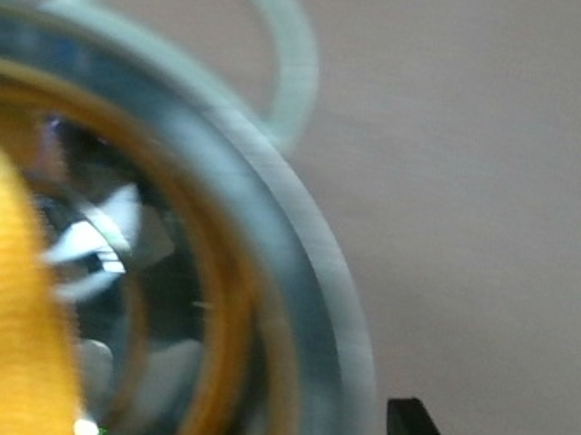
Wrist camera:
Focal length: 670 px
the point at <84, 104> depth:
6.9 inches
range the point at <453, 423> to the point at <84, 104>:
10.8 inches
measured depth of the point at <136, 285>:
10.6 inches
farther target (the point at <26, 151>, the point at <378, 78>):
The point at <378, 78>
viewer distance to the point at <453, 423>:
14.4 inches
